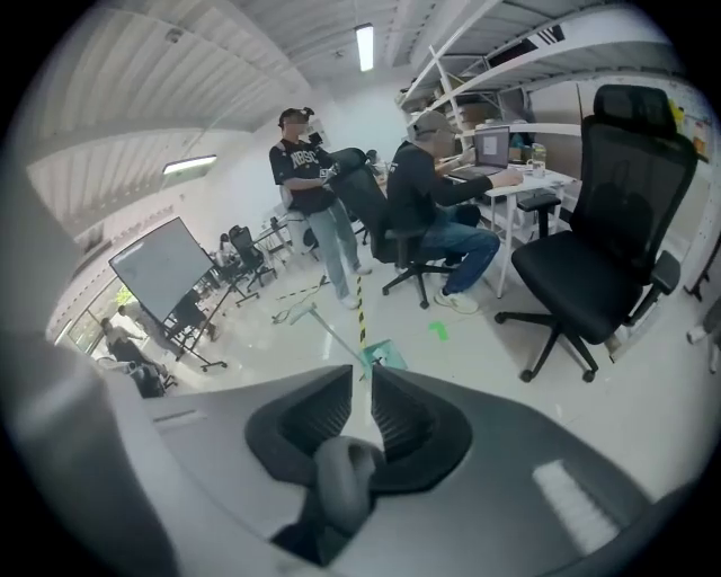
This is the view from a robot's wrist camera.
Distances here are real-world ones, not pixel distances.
Q1. How far would I have to move to get from the spot at pixel column 493, row 302 to the spot at pixel column 454, row 265 in a straight line? No need to be exact.
A1. 42 centimetres

Q2. The spot at pixel column 299, row 198 is how far from the camera? No need to be exact.
A2. 122 centimetres

Q3. Which lies at a shorter distance from the camera: the spot at pixel column 493, row 302 or the spot at pixel column 273, row 225?
A3. the spot at pixel column 493, row 302

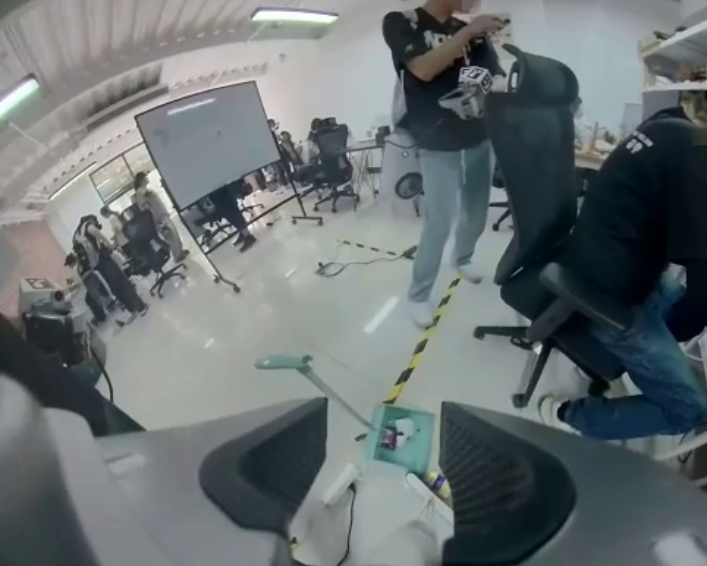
Q4. How far would I have to move to get from the spot at pixel column 467, row 160 to the spot at pixel column 401, row 443 in a straight line? No need to be exact.
A4. 124 centimetres

Q5. The spot at pixel column 484, row 346 is how far from the camera? No need to be exact.
A5. 95 centimetres

Q6. Which lies at a shorter distance from the camera: the spot at pixel column 345, row 296 or the spot at pixel column 418, row 374?
A6. the spot at pixel column 418, row 374

